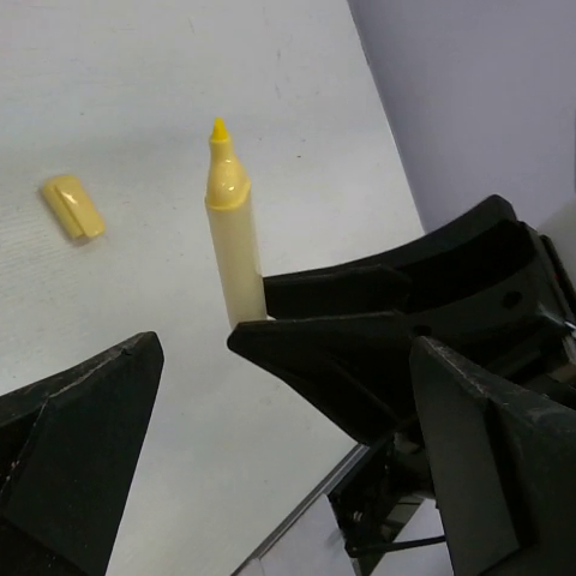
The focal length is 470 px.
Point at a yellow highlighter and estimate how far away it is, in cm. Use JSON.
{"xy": [228, 192], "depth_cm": 15.8}
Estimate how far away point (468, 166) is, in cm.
63.8
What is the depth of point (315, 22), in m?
0.544
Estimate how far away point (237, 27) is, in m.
0.454
